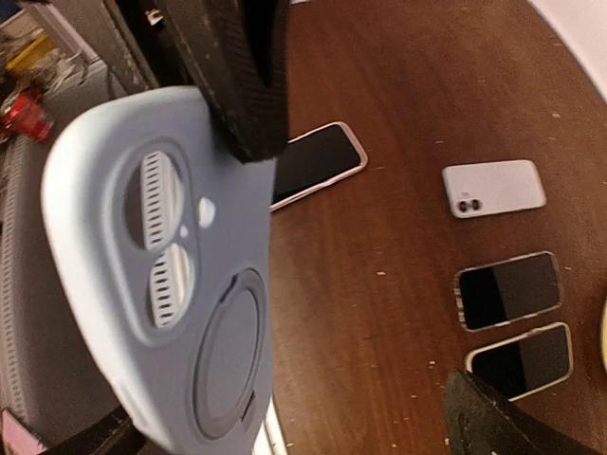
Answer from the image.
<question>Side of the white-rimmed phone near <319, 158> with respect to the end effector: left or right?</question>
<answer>right</answer>
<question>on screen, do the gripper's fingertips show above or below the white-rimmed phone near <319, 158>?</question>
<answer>below</answer>
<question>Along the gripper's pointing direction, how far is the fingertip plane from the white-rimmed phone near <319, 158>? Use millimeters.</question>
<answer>about 342 millimeters</answer>
